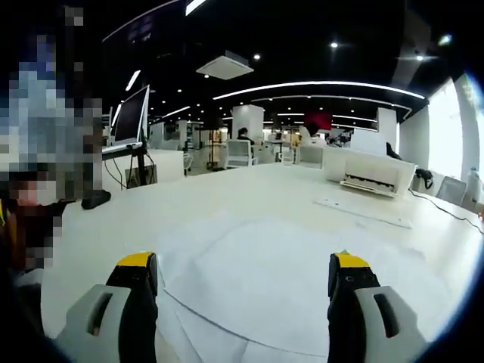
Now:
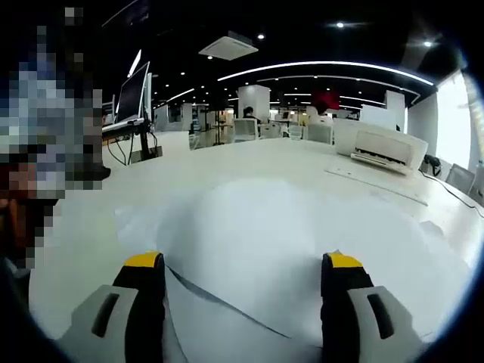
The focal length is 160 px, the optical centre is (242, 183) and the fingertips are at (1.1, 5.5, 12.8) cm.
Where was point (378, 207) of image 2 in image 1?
[362, 239]
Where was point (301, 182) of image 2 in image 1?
[290, 217]
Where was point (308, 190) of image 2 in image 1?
[296, 226]
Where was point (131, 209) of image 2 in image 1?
[131, 237]
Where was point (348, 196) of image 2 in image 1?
[332, 229]
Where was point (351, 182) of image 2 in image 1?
[338, 214]
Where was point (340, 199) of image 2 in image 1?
[325, 233]
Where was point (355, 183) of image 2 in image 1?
[341, 214]
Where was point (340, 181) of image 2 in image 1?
[328, 213]
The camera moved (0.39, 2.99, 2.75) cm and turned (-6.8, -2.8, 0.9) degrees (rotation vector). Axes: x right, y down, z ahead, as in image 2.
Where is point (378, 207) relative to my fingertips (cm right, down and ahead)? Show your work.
In image 1: (362, 239)
Lens distortion: too large to triangulate
Estimated depth ≈ 17.5 cm
Right of the camera ≈ 20.7 cm
Down from the camera ≈ 3.6 cm
Offset = (right, down, depth) - fingertips = (20.7, 3.6, 17.5) - (1.1, 5.5, 12.8) = (19.6, -1.9, 4.7) cm
Between the fingers? no
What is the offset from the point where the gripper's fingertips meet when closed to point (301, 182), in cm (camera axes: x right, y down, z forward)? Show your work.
In image 1: (290, 217)
Lens distortion: too large to triangulate
Estimated depth ≈ 26.7 cm
Right of the camera ≈ 10.3 cm
Down from the camera ≈ -0.2 cm
Offset = (right, down, depth) - fingertips = (10.3, -0.2, 26.7) - (1.1, 5.5, 12.8) = (9.2, -5.7, 13.9) cm
Between the fingers? no
